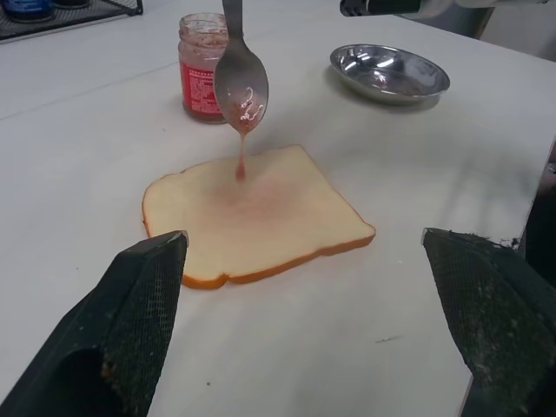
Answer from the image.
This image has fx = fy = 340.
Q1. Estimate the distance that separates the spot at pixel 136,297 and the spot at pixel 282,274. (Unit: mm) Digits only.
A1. 150

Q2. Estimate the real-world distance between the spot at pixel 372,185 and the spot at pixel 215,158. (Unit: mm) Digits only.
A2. 130

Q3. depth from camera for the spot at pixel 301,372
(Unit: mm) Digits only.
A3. 170

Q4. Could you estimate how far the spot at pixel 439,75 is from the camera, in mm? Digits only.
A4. 402

